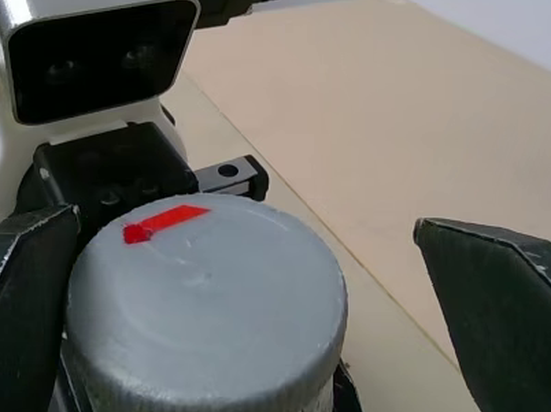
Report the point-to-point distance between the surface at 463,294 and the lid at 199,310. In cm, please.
4 centimetres
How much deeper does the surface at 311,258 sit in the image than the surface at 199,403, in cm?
2 centimetres
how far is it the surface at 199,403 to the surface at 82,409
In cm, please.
3 centimetres
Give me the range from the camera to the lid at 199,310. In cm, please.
8 centimetres
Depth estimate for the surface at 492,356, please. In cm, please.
8 centimetres
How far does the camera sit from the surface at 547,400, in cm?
7 centimetres
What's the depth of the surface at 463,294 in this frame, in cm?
9 centimetres
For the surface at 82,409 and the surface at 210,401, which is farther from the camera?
The surface at 82,409
